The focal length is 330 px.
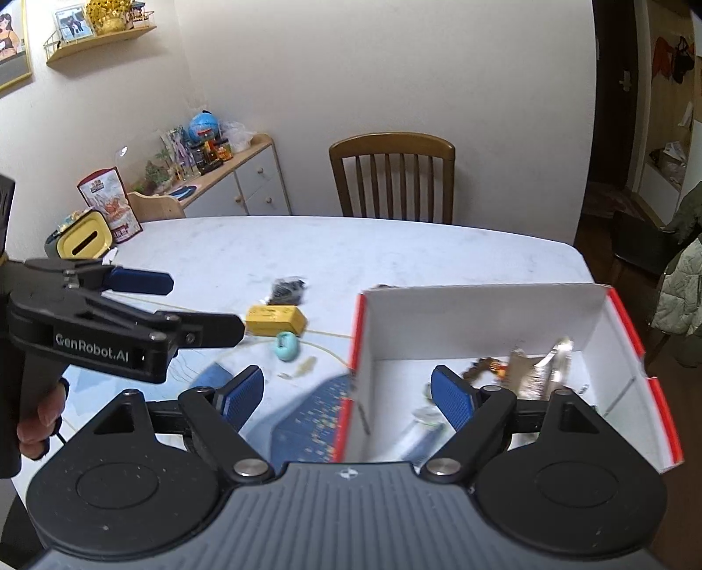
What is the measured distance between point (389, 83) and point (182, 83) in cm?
88.4

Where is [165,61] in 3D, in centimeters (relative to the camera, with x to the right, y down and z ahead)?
(-76.0, -96.5, 95.5)

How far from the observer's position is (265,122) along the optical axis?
1209mm

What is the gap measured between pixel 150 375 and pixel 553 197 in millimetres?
1364

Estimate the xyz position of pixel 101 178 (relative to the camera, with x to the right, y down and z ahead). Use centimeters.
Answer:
(-69.2, -32.3, 69.0)

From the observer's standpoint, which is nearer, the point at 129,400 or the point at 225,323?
the point at 129,400

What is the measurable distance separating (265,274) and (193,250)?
246 millimetres

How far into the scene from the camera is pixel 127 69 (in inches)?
31.32

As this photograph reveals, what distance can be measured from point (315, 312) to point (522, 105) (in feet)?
3.377

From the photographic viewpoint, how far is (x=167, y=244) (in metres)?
0.730

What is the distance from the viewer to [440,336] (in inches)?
13.69

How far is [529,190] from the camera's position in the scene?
108.6 cm

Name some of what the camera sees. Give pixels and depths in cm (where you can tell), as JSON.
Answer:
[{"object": "silver foil pouch", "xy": [538, 368], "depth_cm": 25.2}, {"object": "thin yellow cord", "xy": [325, 336]}, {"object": "marble table", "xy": [351, 254], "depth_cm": 56.2}, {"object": "wooden chair", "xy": [402, 144], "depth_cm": 102.4}, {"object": "snack bag", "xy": [112, 204], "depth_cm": 73.9}, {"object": "red cardboard box", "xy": [483, 325], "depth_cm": 33.0}]

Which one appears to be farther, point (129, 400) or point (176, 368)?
point (176, 368)

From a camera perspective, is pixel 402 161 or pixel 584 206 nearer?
pixel 402 161

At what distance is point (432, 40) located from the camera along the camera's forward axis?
832 mm

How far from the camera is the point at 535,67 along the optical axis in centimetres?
77.3

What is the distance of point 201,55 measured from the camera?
1.029 metres
